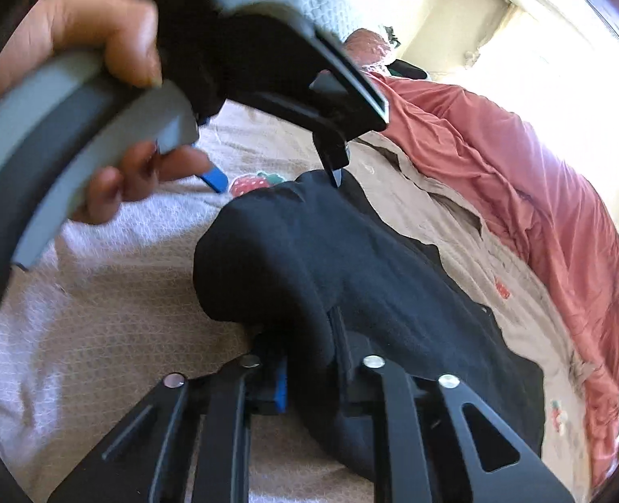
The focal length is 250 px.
What distance separates the spot at pixel (197, 418) from the camera? Report lengths in cm.
6.1
Estimate the camera's range to the spot at pixel (456, 258). Report lengths in cm.
31.5
the camera and the spot at pixel (417, 134) more than 30 centimetres apart? Answer yes or no.
yes
Does the spot at pixel (435, 118) fall at a range of less than 21 centimetres from the camera? Answer yes or no.
no
